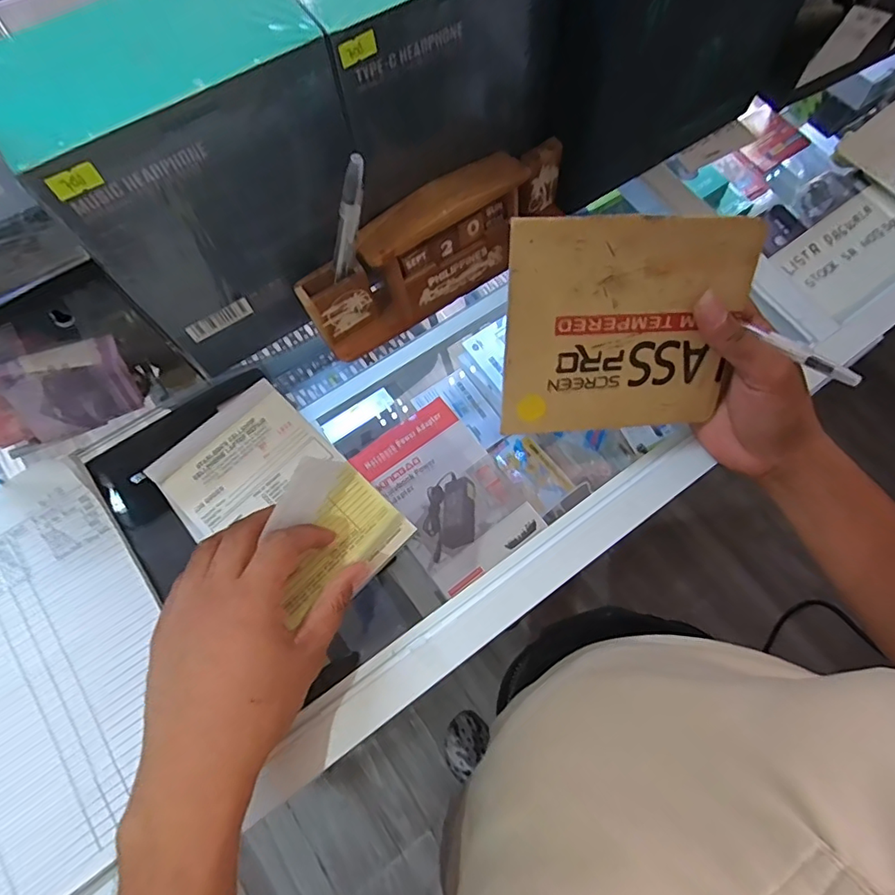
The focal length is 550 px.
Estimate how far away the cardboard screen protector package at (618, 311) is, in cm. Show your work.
Endpoints: (507, 301), (748, 301)
True size ≈ 15.1 cm
Size in the image = 748 - 507 = 241 px
Distance = focal length × true size / size in the image = 550 × 15.1 / 241 = 34.5 cm
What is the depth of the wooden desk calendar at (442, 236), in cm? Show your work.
Endpoints: (308, 316), (561, 162)
True size ≈ 22.9 cm
Size in the image = √((561 - 308)² + (316 - 162)²) = 296 px
Distance = focal length × true size / size in the image = 550 × 22.9 / 296 = 42.6 cm
